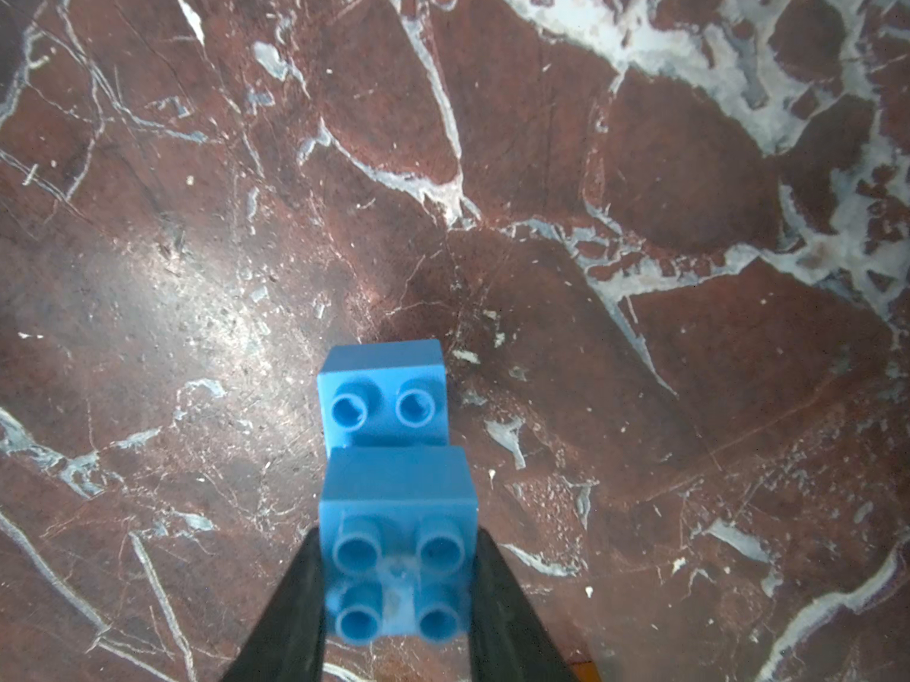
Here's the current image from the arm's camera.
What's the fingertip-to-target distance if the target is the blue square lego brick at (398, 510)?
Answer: about 0.023 m
